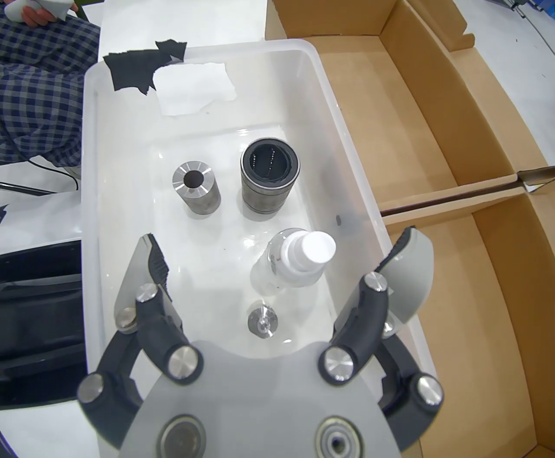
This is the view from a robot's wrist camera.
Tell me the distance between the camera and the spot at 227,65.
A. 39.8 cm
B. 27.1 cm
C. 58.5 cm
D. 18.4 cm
D
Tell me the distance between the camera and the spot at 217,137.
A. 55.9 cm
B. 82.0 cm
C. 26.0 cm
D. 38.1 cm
C
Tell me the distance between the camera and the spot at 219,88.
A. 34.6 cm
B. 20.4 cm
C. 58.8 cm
B
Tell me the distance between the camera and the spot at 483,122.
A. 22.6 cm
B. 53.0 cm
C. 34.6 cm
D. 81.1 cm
A
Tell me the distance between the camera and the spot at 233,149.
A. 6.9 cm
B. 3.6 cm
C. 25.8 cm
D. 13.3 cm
C
